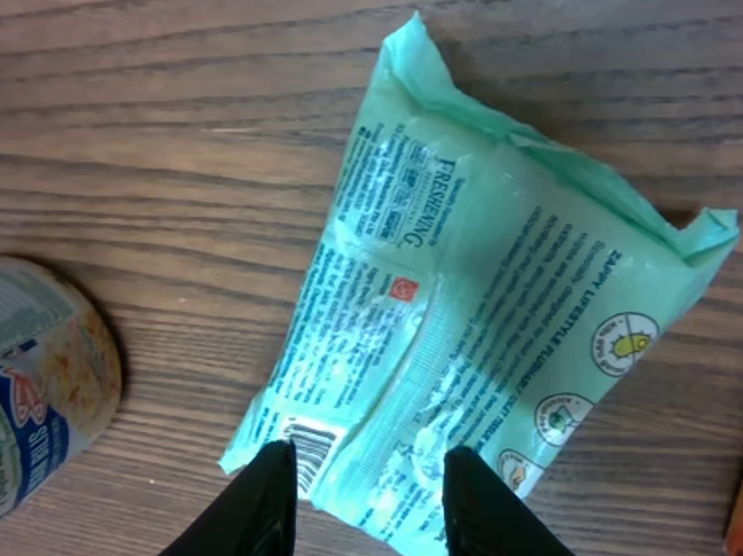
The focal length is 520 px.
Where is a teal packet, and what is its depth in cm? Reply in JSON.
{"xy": [502, 278], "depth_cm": 11.2}
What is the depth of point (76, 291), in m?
0.155
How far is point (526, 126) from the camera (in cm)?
11.3
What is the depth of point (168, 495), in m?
0.179
